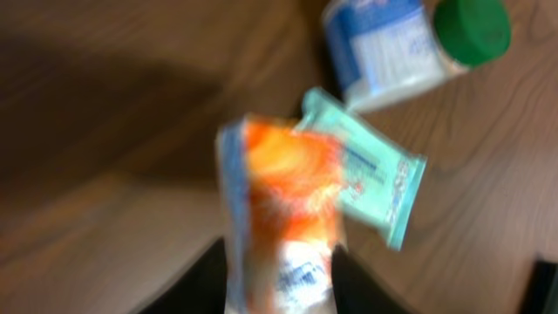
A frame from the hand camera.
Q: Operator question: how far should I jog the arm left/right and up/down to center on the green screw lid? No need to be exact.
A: right by 144 mm; up by 71 mm
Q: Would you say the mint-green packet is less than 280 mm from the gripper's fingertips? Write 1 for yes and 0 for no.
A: 1
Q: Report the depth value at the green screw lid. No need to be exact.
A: 211 mm
